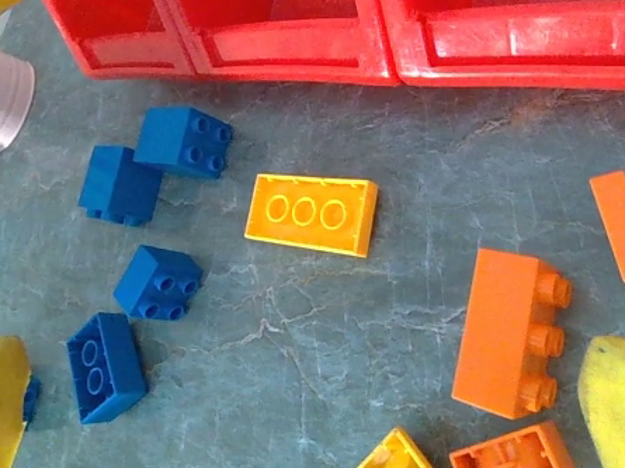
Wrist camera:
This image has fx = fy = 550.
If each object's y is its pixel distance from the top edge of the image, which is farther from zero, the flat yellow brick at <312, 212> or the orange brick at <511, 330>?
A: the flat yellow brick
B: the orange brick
B
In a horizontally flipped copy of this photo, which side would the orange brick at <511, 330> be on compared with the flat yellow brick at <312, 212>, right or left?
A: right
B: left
B
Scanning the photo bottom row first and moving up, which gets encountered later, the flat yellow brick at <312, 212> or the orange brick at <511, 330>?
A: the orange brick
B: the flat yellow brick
B
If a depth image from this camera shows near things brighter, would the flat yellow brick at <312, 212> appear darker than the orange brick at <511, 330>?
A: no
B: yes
B
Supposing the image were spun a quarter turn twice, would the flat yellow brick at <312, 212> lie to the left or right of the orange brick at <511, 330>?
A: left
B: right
B
